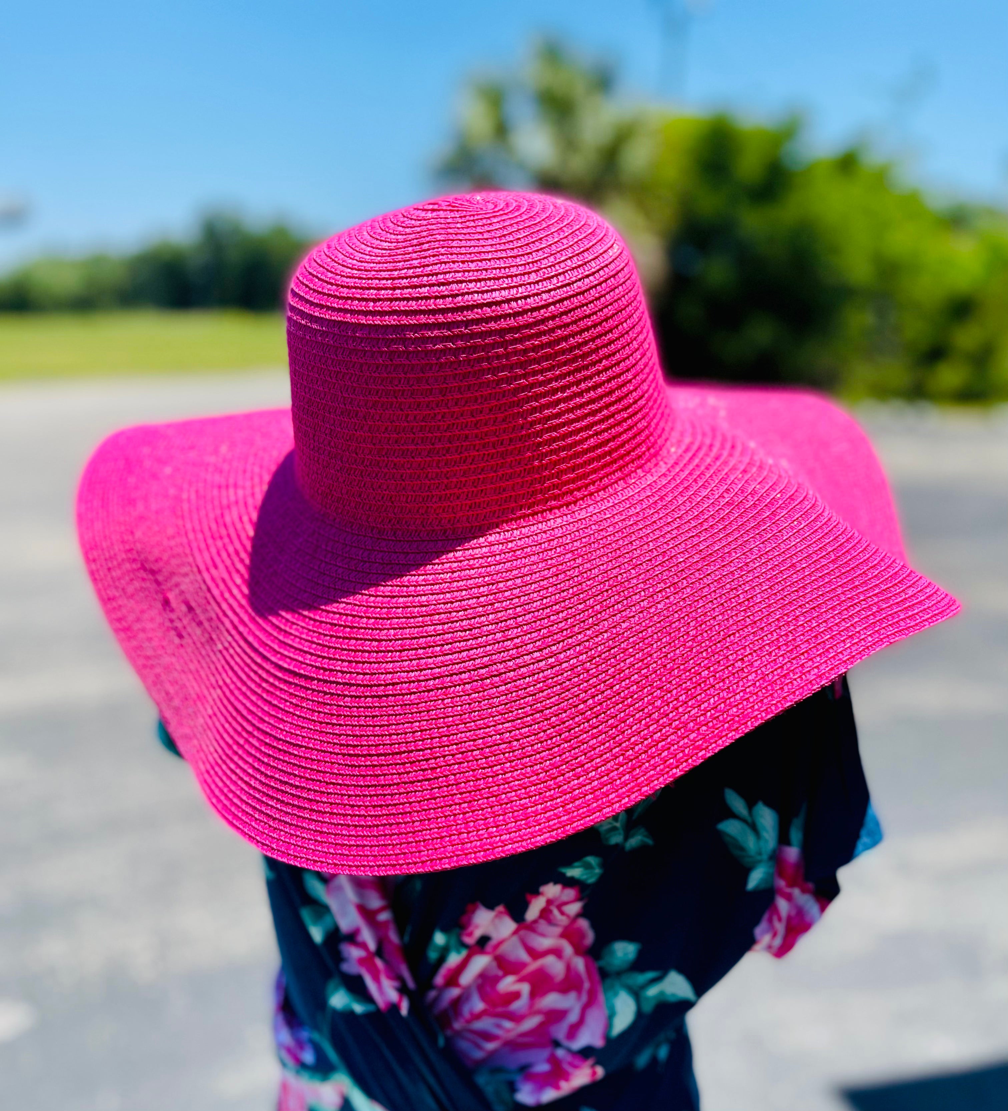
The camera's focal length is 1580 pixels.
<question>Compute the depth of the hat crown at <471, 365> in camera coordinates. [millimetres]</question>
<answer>763</answer>
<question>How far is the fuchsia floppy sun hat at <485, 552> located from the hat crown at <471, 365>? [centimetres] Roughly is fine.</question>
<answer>10</answer>
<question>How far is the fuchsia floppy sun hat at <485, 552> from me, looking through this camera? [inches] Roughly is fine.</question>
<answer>32</answer>
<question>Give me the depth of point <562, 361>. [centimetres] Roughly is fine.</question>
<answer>78</answer>
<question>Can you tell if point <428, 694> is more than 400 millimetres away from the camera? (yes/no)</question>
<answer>Yes.</answer>
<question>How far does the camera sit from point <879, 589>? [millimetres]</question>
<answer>789</answer>
